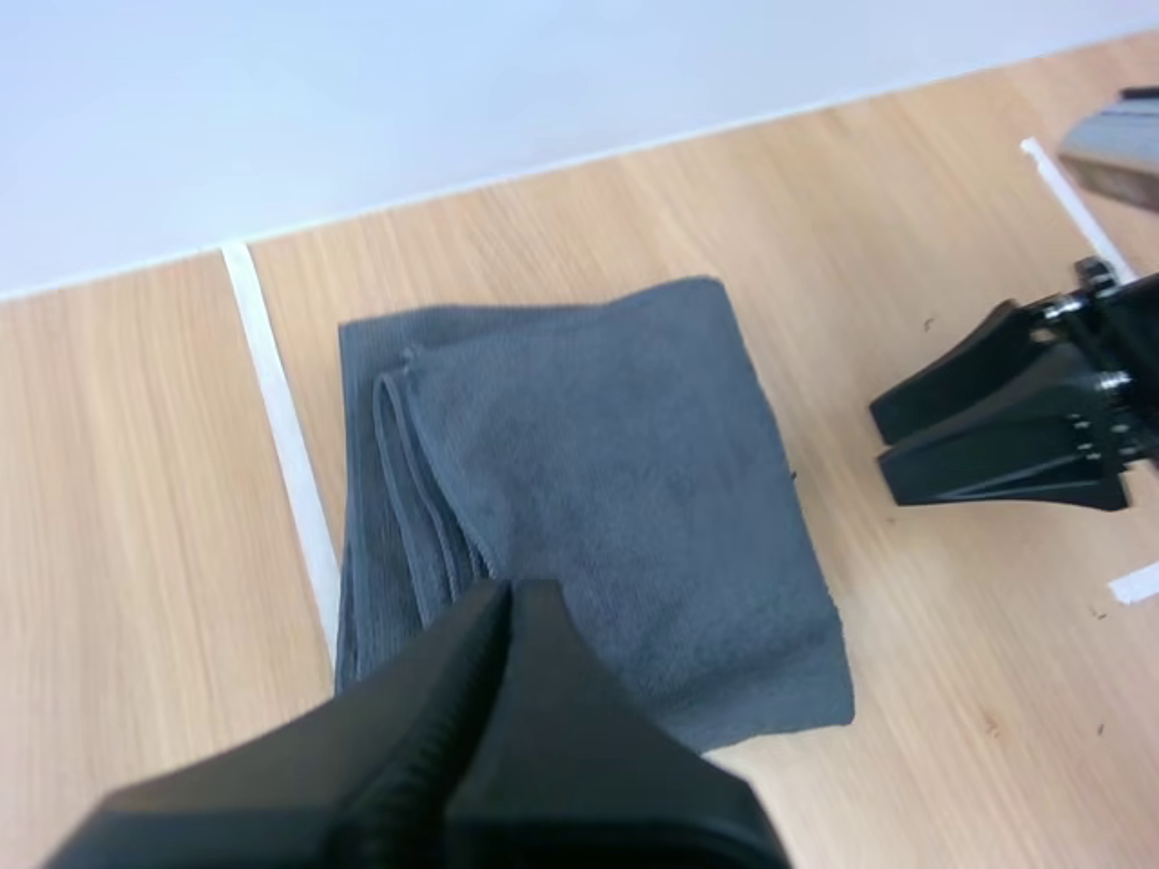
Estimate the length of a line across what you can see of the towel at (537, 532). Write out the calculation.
True span: about 19.8 cm
Opposite edges: (344, 554), (800, 503)
Span in the image = sqrt((800 - 344)^2 + (554 - 503)^2) = 459 px
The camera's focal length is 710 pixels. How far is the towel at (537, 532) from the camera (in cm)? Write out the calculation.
Distance = focal length * true span / span in the image = 710 * 19.8 / 459 = 30.6 cm
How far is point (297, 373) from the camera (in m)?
0.32
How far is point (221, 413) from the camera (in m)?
0.31
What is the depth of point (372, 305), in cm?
33.3
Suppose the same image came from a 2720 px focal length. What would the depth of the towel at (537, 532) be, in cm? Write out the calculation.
Distance = focal length * true span / span in the image = 2720 * 19.8 / 459 = 117.3 cm
